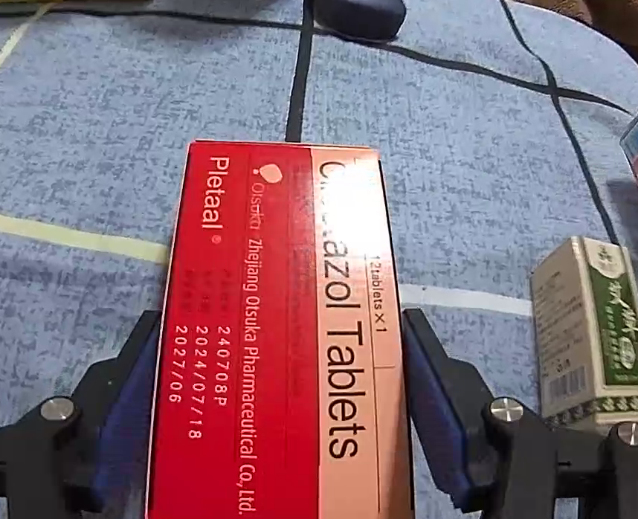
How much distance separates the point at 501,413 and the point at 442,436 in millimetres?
12

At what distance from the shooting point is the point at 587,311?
0.430 feet

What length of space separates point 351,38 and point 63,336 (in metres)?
0.211

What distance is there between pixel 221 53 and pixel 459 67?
137mm

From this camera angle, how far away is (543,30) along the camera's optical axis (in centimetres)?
30.7

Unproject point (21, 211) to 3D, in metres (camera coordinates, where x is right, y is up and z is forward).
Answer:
(-0.109, 0.015, 0.142)

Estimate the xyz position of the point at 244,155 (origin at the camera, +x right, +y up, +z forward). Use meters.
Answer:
(-0.022, 0.030, 0.130)

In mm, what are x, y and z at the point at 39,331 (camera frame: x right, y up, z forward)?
(-86, -25, 123)

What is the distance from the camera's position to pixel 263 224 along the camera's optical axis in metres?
0.120

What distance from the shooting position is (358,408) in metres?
0.100

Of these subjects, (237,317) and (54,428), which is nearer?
(54,428)

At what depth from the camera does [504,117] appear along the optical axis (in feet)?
0.749

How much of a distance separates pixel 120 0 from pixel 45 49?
6.2 cm

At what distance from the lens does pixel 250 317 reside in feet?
0.354

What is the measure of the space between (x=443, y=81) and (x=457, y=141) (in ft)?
0.164

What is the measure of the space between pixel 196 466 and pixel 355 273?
0.061 meters

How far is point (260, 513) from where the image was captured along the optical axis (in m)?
0.085

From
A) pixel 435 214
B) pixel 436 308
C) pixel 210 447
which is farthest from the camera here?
pixel 435 214

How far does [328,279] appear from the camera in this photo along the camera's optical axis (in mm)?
115

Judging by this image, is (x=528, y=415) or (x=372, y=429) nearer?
(x=528, y=415)

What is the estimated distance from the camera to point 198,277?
11.1 centimetres

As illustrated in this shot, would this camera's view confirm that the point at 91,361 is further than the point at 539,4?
No

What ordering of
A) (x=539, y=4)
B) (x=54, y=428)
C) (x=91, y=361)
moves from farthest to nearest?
(x=539, y=4), (x=91, y=361), (x=54, y=428)
